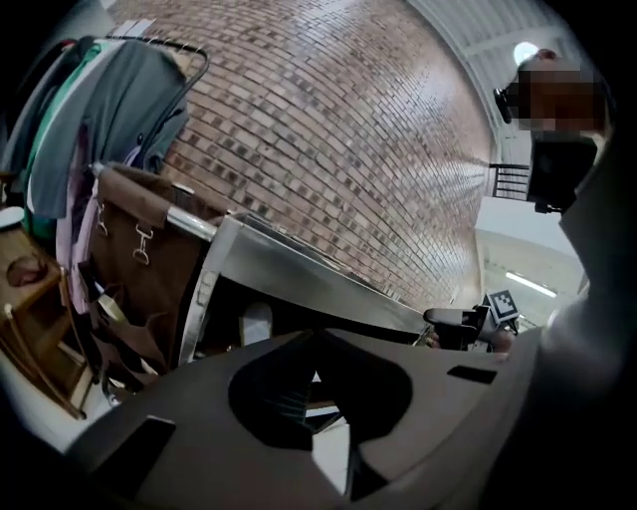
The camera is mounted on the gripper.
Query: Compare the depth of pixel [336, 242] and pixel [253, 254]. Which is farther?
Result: Pixel [336, 242]
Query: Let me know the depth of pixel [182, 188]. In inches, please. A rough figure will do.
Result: Around 16 inches
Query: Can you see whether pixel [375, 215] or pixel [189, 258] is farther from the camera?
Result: Pixel [375, 215]
